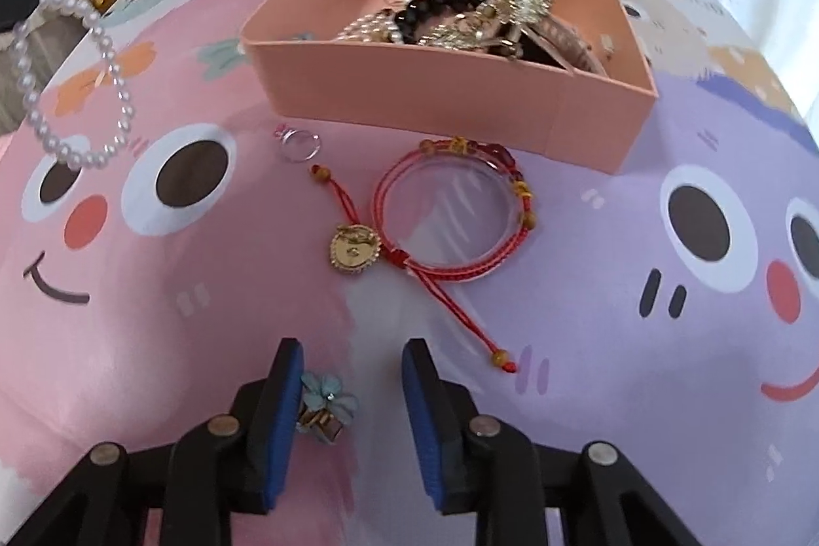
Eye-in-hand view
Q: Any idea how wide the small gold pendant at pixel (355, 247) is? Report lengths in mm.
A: approximately 19 mm
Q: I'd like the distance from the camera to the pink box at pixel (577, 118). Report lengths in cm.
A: approximately 13.3 cm
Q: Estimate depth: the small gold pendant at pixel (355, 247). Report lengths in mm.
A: approximately 147 mm
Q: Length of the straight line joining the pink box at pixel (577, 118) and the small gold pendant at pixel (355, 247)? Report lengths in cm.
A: approximately 10.1 cm
